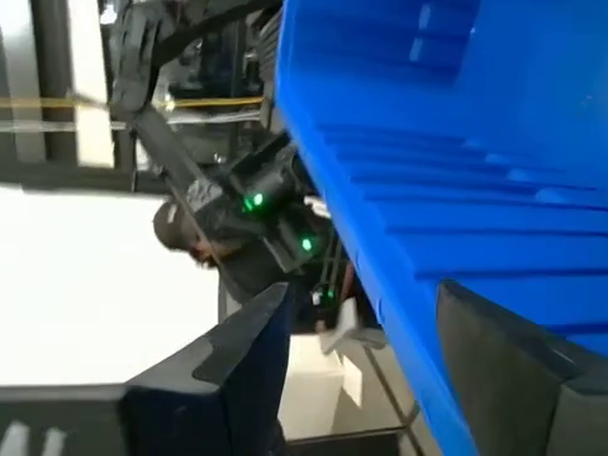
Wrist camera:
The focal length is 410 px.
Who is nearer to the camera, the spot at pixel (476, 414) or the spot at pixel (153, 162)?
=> the spot at pixel (476, 414)
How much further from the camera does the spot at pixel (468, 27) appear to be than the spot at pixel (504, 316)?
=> 0.22 m
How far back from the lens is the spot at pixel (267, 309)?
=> 0.09 m
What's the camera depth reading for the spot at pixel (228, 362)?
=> 0.07 m
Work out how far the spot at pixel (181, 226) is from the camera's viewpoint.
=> 0.49 m
